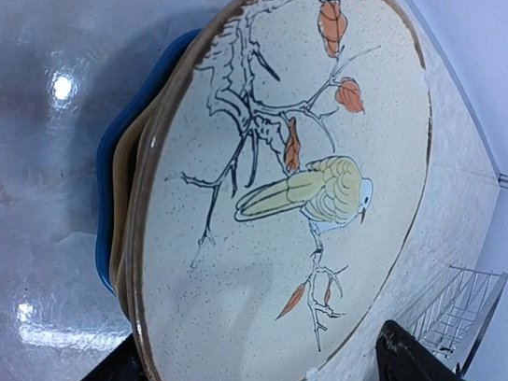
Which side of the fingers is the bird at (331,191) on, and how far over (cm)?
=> 3 cm to the right, more or less.
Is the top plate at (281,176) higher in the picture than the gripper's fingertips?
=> Yes.
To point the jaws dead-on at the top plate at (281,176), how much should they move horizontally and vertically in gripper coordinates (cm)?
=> Move 1 cm to the right and 3 cm up.
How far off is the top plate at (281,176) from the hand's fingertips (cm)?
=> Distance is 6 cm.
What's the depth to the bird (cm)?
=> 16 cm or so.
